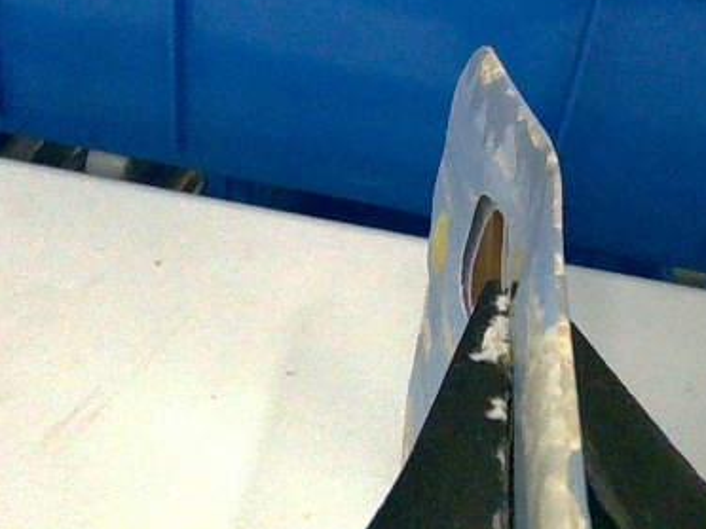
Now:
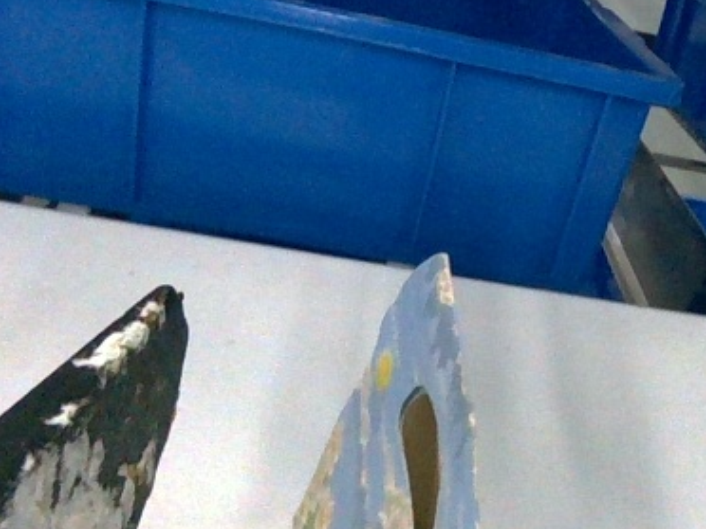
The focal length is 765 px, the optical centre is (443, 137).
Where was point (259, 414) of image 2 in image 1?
[330, 488]
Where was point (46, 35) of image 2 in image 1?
out of view
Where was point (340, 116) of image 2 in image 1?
[445, 41]
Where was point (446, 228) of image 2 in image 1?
[585, 195]
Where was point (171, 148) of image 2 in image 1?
[221, 83]
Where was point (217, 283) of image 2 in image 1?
[276, 276]
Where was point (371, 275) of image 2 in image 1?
hidden
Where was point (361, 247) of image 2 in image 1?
hidden
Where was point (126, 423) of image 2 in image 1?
on the gripper
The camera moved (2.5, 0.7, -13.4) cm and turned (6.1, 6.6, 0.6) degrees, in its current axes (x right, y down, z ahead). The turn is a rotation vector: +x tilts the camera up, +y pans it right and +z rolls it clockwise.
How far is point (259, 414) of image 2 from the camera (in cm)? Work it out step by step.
Same point in image 1: (330, 488)
Lens distortion: small
Corrected for the turn = (330, 488) rotated by (-6.1, -6.6, -0.6) degrees = (233, 604)
Disparity in y = 604 - 414 = 190 px
Pixels from centre = 604 - 137 = 467 px
Depth = (focal length * move down - pixels from centre * move ahead) / disparity = (765 * 0.7 - 467 * (-13.4)) / 190 = (535.5 - (-6257.8)) / 190 = 6793.3 / 190 = 35.8 cm
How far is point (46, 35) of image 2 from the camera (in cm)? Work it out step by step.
Same point in image 1: out of view, so can't triangulate
Estimated depth ~ 45.7 cm
